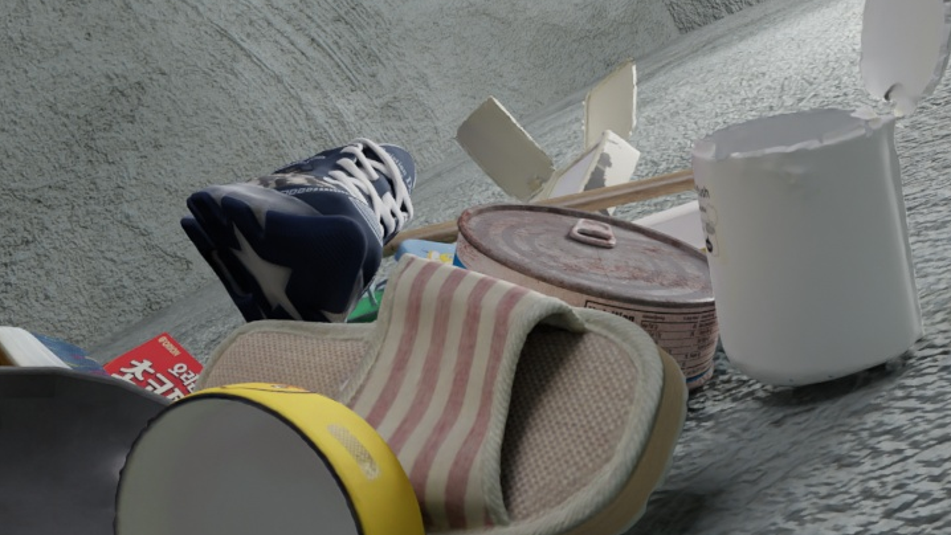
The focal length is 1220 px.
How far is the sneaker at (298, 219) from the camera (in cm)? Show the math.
Edge pixels: (182, 217), (411, 217)
Real size parallel to the image plane ≈ 13.0 cm
Size in the image = 411 − 182 = 229 px
Distance from the camera = focal length × real size ÷ size in the image = 1220 × 13.0 ÷ 229 = 69.3 cm
